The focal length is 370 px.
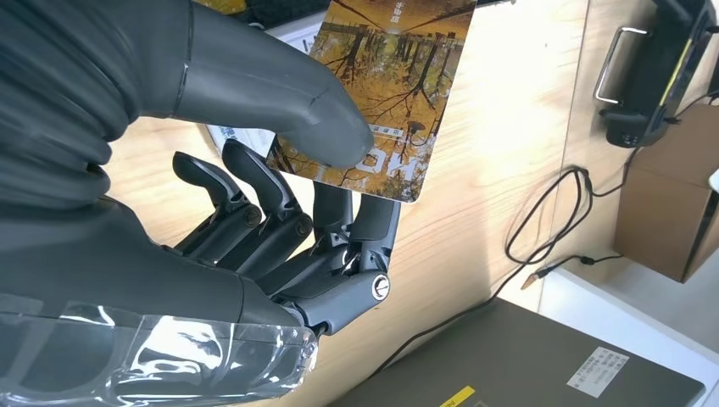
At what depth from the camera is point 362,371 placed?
0.432 meters

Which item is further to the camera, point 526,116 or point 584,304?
point 584,304

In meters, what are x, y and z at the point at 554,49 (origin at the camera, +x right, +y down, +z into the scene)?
(0.209, -0.169, 0.385)

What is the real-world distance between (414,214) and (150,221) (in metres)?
0.243

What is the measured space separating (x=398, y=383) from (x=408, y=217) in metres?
0.197

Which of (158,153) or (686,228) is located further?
(686,228)

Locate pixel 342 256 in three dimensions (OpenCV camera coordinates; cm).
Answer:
(-0.6, 1.9, 14.2)

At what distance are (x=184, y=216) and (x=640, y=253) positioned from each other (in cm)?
72.5

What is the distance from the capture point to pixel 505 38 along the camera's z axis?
1.148 feet

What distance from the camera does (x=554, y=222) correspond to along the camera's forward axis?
0.527 meters

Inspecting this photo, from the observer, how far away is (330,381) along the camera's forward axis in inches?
16.12

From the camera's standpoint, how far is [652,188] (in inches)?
21.68

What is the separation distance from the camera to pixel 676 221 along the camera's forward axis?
549 millimetres

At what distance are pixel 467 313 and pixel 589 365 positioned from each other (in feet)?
0.527

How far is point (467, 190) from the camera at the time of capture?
41.1cm

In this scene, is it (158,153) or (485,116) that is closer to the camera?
(158,153)

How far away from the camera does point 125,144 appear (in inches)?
9.17

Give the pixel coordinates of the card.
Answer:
(387, 93)
